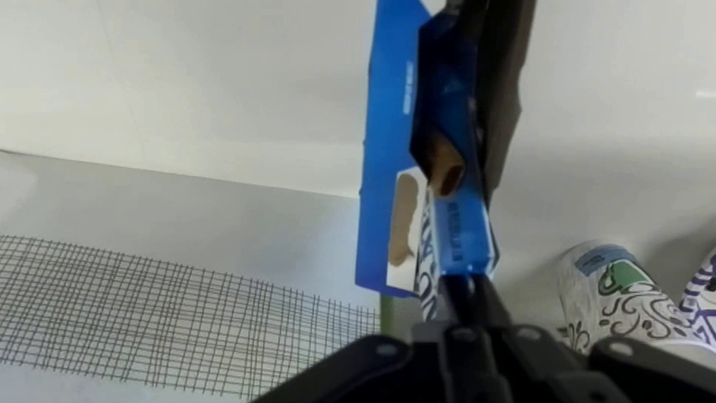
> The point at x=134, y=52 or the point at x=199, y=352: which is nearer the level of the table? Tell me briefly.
It's the point at x=134, y=52.
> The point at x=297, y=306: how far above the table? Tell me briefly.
It's 4.0 in up.
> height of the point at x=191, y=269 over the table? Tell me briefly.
Its height is 3.6 in.
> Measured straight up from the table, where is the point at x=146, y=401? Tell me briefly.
Its height is 6.5 in.
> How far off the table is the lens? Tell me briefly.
It's 12.4 in up.
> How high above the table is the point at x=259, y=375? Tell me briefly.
Its height is 5.7 in.
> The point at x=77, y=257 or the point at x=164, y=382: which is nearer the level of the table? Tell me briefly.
It's the point at x=77, y=257.
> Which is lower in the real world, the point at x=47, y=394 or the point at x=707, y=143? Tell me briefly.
The point at x=707, y=143 is lower.
